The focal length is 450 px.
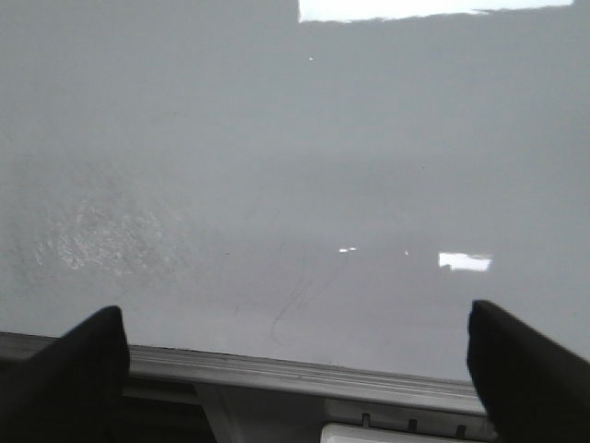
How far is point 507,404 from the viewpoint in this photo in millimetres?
98

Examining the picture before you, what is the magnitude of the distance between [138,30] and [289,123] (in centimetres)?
12.6

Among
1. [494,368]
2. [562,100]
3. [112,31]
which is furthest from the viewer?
[112,31]

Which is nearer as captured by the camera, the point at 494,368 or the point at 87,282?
the point at 494,368

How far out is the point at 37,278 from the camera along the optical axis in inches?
13.43

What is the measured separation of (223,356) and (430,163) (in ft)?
0.615

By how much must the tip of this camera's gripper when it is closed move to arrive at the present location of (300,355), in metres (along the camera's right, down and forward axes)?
(0.001, 0.063, 0.181)

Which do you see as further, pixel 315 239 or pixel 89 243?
pixel 89 243

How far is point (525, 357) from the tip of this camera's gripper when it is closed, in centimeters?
5.2

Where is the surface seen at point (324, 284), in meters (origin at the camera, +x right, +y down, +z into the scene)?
(0.017, 0.048, 0.295)

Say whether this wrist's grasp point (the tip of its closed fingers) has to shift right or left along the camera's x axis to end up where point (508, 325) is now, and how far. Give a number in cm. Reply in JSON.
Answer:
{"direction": "right", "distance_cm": 4.5}

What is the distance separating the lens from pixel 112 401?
10.6 centimetres

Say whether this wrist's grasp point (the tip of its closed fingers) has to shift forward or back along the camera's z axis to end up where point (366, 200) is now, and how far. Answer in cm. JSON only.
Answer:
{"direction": "forward", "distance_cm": 17.2}

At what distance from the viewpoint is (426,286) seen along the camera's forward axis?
28.2 cm

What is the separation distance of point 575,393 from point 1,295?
1.268 ft

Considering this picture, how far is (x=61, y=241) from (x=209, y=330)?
13.2cm

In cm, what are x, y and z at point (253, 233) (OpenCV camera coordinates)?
(-3.0, 1.4, 30.5)

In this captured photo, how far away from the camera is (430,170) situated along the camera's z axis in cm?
28.1

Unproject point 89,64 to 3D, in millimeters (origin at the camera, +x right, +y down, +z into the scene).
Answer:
(-150, -106, 326)

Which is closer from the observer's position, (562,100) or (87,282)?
(562,100)

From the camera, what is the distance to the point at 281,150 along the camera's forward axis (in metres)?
0.300

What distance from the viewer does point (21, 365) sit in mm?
85

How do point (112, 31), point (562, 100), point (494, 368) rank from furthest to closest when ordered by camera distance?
point (112, 31) > point (562, 100) > point (494, 368)

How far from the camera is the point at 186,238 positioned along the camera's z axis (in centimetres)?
31.6

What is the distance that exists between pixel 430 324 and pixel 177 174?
19.6 centimetres

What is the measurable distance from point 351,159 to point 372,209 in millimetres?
35

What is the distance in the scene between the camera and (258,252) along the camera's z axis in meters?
0.304
